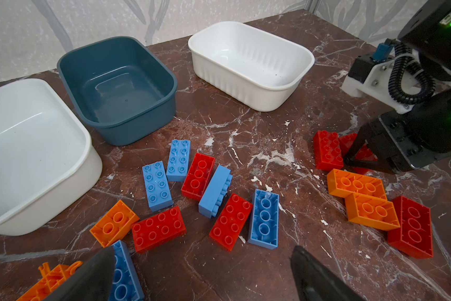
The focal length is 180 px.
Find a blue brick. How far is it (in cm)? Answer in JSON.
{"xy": [153, 171], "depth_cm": 26.8}
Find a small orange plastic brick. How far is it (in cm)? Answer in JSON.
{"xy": [113, 226], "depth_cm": 22.1}
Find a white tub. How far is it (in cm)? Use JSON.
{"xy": [256, 66], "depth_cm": 43.9}
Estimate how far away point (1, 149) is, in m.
0.311
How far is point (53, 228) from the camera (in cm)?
24.3
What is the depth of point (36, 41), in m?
0.422
